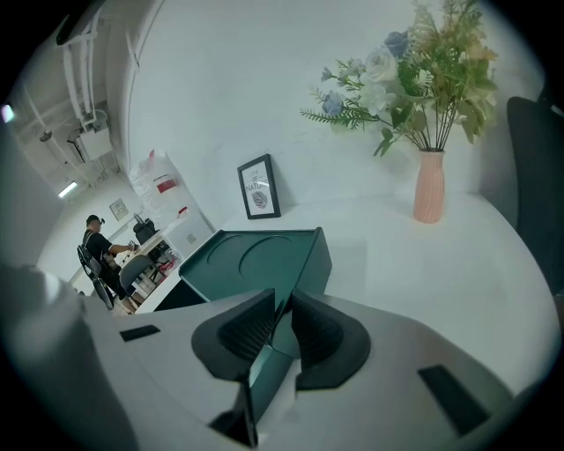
[request] From this vantage point, how far off is the point at (337, 295), in cm? Digits only.
[reply] 16.3
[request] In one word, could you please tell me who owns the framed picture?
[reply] Unknown
[request] Could you estimate how far the point at (229, 169) is from the camera, in cm? Digits only.
[reply] 50.5
[request] Distance, the box at (256, 261) to the point at (229, 169), in cm? Digits only.
[reply] 46.4
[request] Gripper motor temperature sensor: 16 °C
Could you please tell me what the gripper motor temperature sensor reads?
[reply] The gripper motor temperature sensor reads 16 °C.
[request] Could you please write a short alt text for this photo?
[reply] A robot gripper reaches over a white table holding a dark green box, a small framed picture and a pink vase of flowers.
[request] From where this photo was taken, how far away is the box at (256, 261), in cm? Digits only.
[reply] 17.8
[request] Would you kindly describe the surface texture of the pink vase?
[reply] Vertical ridges
